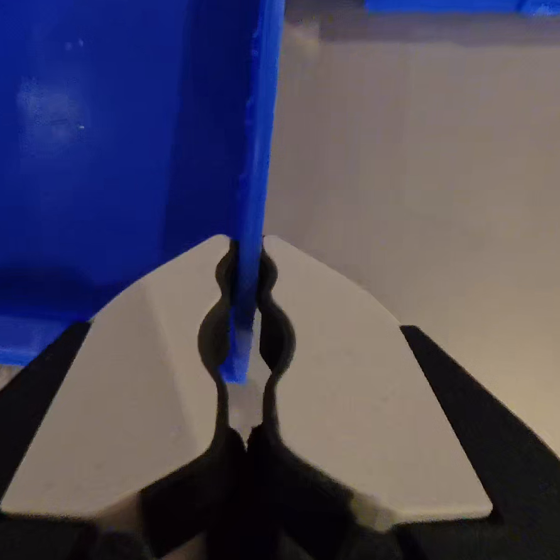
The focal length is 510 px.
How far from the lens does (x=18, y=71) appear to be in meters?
0.239

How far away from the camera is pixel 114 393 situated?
7.9cm

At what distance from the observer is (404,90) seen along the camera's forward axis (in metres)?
0.235

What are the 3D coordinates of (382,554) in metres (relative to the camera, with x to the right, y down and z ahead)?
(0.012, 0.032, 0.061)

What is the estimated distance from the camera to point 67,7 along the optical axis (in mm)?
243

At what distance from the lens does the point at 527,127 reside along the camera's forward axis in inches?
9.08

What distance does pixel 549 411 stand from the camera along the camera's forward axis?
0.687 feet

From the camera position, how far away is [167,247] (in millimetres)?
225

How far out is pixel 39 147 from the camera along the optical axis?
0.233 m

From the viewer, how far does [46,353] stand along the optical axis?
0.281 feet
